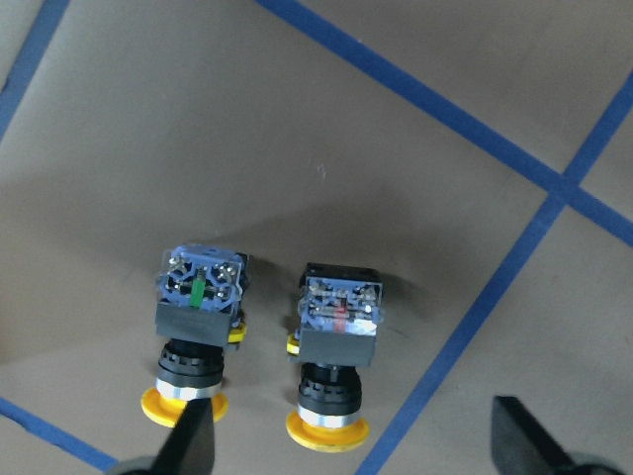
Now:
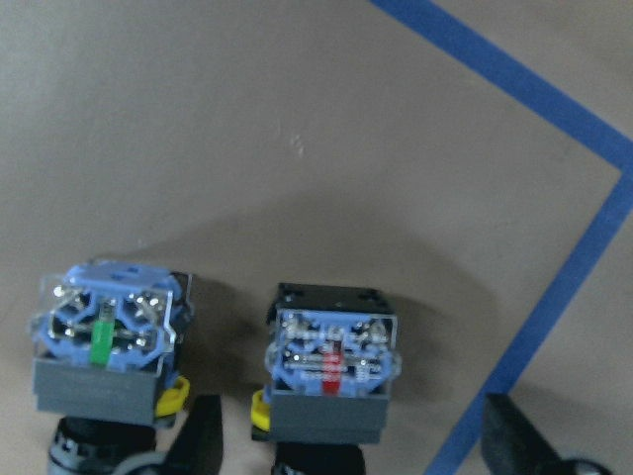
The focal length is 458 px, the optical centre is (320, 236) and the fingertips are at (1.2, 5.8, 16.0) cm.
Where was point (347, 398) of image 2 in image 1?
[349, 335]
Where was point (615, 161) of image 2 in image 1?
[544, 185]
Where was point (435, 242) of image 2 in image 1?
[414, 239]
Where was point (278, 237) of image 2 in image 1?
[307, 231]
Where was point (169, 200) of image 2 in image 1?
[236, 206]
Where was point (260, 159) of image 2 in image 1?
[297, 180]
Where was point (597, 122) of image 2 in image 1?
[530, 158]
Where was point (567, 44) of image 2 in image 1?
[508, 106]
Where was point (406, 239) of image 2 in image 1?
[394, 236]
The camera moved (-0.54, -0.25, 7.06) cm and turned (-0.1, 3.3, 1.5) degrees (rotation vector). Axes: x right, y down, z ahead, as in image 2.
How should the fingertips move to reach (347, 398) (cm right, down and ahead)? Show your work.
Match in image 1: (349, 335)
Lens distortion: small
With the camera's turn undone = (349, 335) rotated by (0.1, -3.3, -1.5) degrees = (325, 334)
Disparity in y = 334 − 398 = -64 px
Pixels from centre = 334 − 236 = 98 px
Depth = (focal length × move down − pixels from centre × move ahead) ÷ disparity = (458 × (-0.25) − 98 × 7.06) ÷ (-64) = (-114.5 − 691.88) ÷ (-64) = -806.38 ÷ (-64) = 12.6 cm
Right of the camera = (x − centre x) × depth ÷ focal length = (347 − 320) × 12.6 ÷ 458 = 0.7 cm
Down from the camera = (y − centre y) × depth ÷ focal length = (398 − 236) × 12.6 ÷ 458 = 4.5 cm
Offset = (right, down, depth) − fingertips = (0.7, 4.5, 12.6) − (1.2, 5.8, 16.0) = (-0.5, -1.3, -3.4) cm
Is that point where the fingertips would close? maybe
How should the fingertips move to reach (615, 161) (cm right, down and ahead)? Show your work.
Match in image 1: (544, 185)
Lens distortion: small
With the camera's turn undone = (544, 185) rotated by (0.1, -3.3, -1.5) degrees = (511, 180)
Disparity in x = 511 − 615 = -104 px
Pixels from centre = 511 − 320 = 191 px
Depth = (focal length × move right − pixels from centre × move ahead) ÷ disparity = (458 × (-0.54) − 191 × 7.06) ÷ (-104) = (-247.32 − 1348.46) ÷ (-104) = -1595.78 ÷ (-104) = 15.3 cm
Right of the camera = (x − centre x) × depth ÷ focal length = (615 − 320) × 15.3 ÷ 458 = 9.9 cm
Down from the camera = (y − centre y) × depth ÷ focal length = (161 − 236) × 15.3 ÷ 458 = -2.5 cm
Offset = (right, down, depth) − fingertips = (9.9, -2.5, 15.3) − (1.2, 5.8, 16.0) = (8.7, -8.3, -0.7) cm
Is that point where the fingertips would close? no
